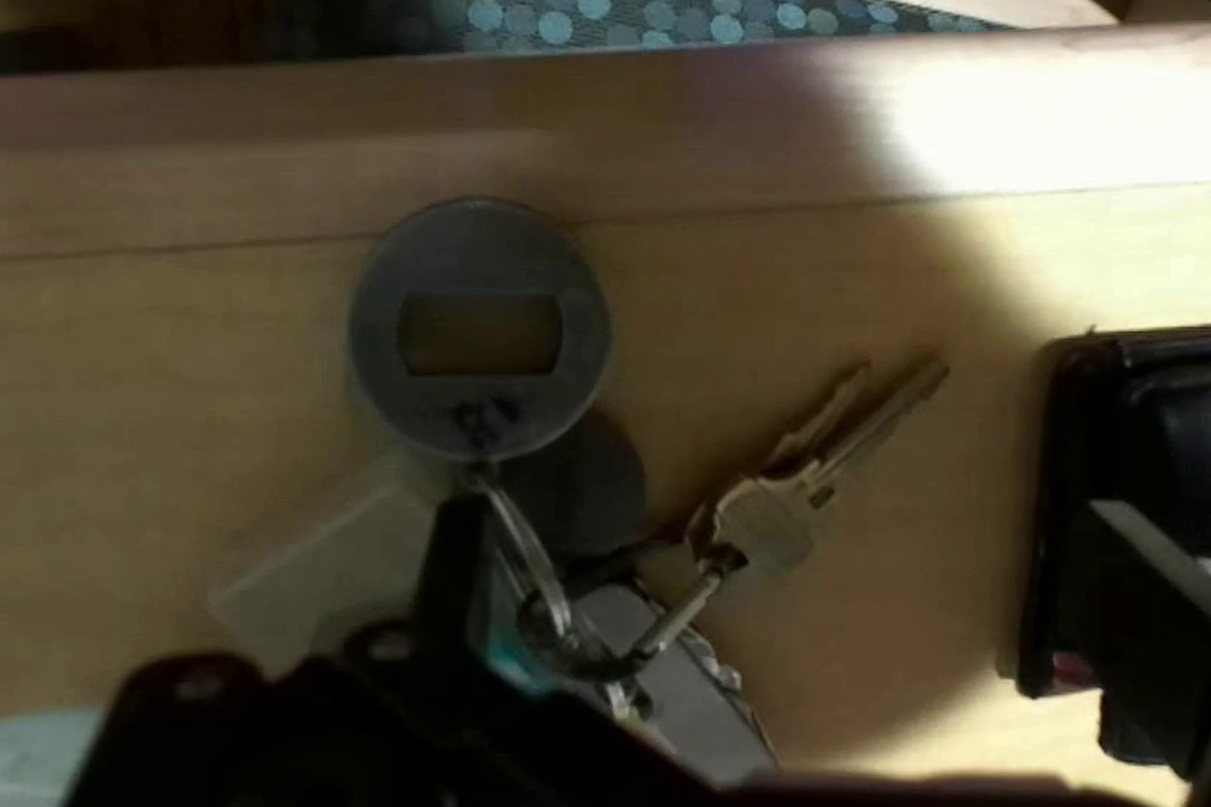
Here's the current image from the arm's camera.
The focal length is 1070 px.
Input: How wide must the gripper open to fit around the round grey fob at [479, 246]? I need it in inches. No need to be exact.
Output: Just about 2 in.
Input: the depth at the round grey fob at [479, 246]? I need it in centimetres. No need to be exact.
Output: 18 cm, roughly.
